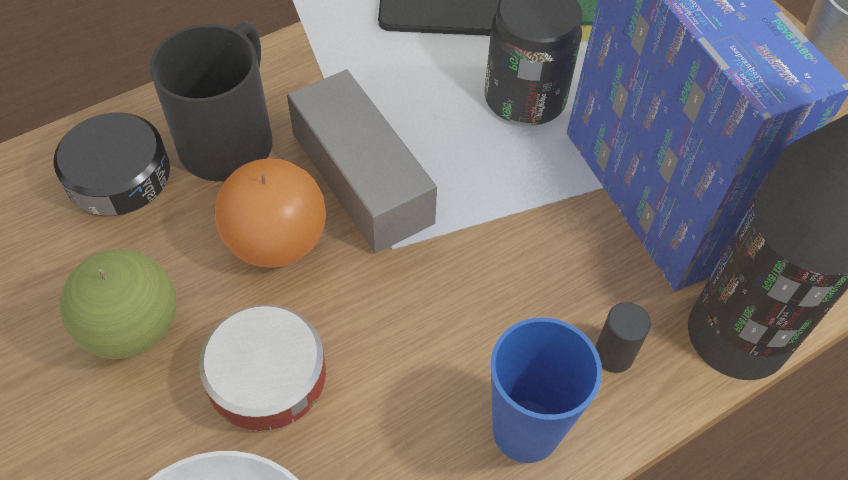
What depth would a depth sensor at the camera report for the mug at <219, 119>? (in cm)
67.0 cm.
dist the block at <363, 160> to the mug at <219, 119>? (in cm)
11.3 cm.
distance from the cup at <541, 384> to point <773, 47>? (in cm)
26.2 cm.
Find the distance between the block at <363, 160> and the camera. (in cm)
67.9 cm.
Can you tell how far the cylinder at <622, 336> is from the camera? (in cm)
60.1 cm.
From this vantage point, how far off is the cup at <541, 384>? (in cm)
60.6 cm.
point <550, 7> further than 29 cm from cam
Yes.
